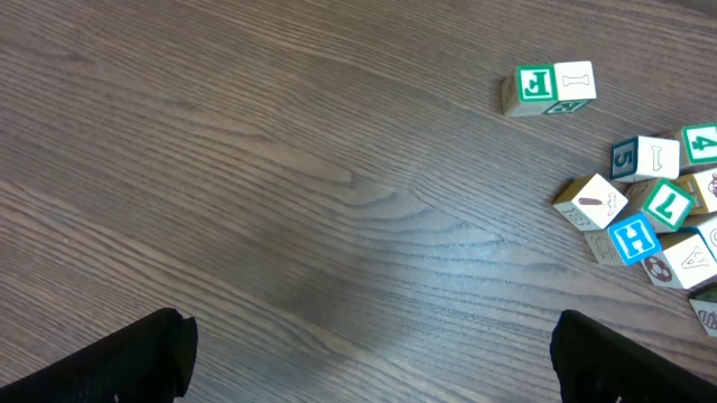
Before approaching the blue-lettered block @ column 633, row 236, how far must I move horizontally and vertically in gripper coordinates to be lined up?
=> Right by 19.9 cm, down by 6.5 cm
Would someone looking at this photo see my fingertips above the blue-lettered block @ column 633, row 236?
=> No
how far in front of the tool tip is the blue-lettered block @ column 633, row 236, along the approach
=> 15.4 cm
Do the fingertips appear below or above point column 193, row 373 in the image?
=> Above
